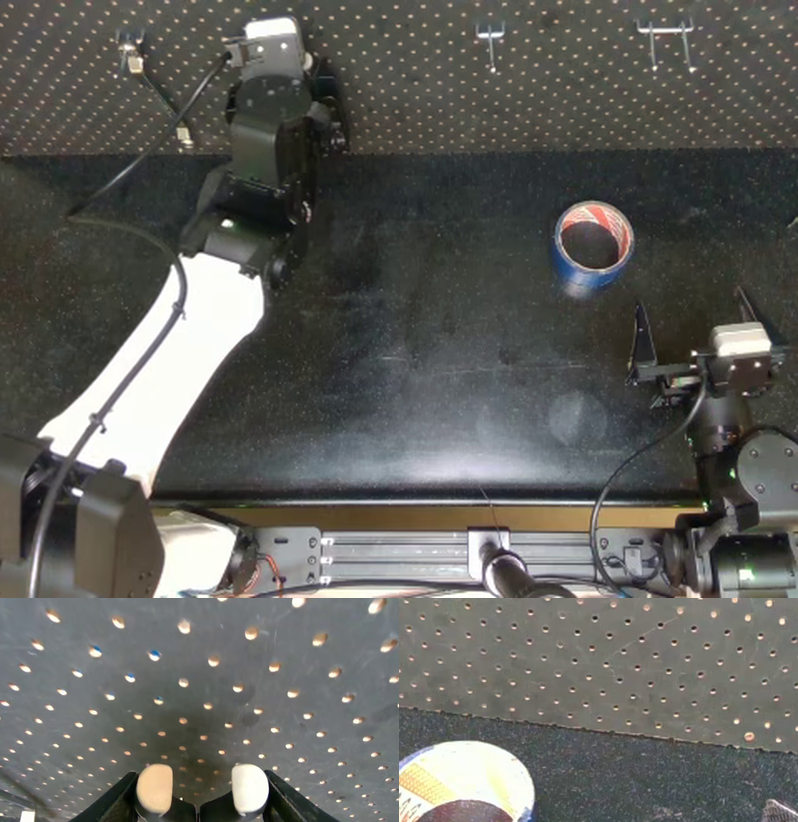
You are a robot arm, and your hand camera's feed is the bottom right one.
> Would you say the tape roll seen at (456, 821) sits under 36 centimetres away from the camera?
Yes
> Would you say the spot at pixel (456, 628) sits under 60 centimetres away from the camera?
Yes
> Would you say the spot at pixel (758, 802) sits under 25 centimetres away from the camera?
No
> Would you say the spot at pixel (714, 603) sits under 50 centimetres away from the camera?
Yes
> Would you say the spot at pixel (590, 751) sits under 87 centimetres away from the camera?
Yes
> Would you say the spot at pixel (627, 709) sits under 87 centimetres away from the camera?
Yes
